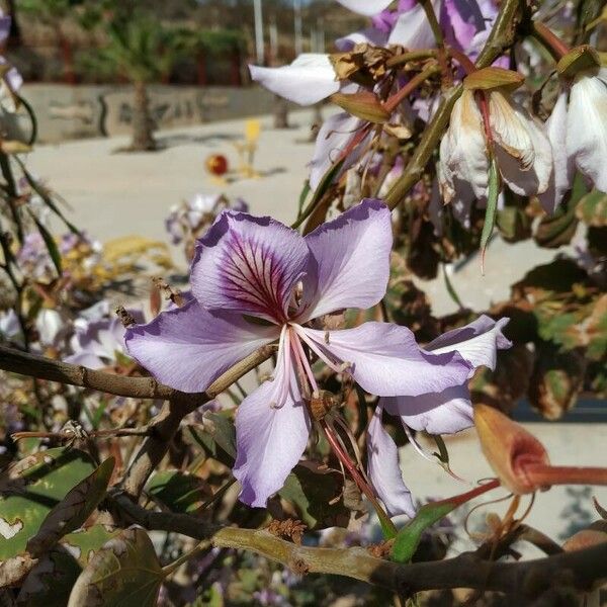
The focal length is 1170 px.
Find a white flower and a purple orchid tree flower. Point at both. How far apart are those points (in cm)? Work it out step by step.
White flower: pixel (507, 146), depth ≈ 34.9 cm
Purple orchid tree flower: pixel (286, 309), depth ≈ 35.2 cm
Gap across the image ≈ 8.2 cm
Depth gap = 35.2 - 34.9 = 0.3 cm
Straight-line distance = √(gap across the image² + depth gap²) = √(8.2² + 0.3²) = 8.2 cm
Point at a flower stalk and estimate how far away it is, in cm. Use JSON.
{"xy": [359, 481], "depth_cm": 35.1}
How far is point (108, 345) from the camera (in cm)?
40.7
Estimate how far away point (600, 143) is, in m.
0.352
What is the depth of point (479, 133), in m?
0.349
